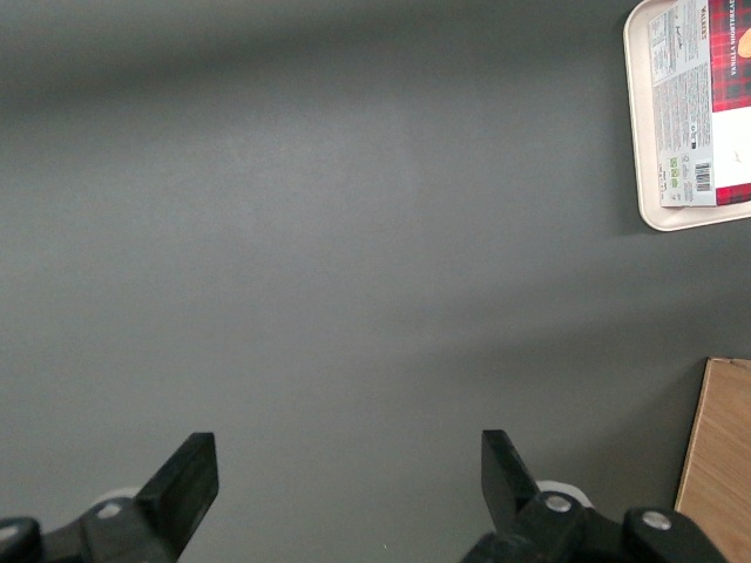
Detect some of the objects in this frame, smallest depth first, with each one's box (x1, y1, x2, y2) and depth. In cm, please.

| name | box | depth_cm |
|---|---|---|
| red plaid food box | [649, 0, 751, 206] | 41.5 |
| white plastic tray | [624, 0, 751, 231] | 48.8 |

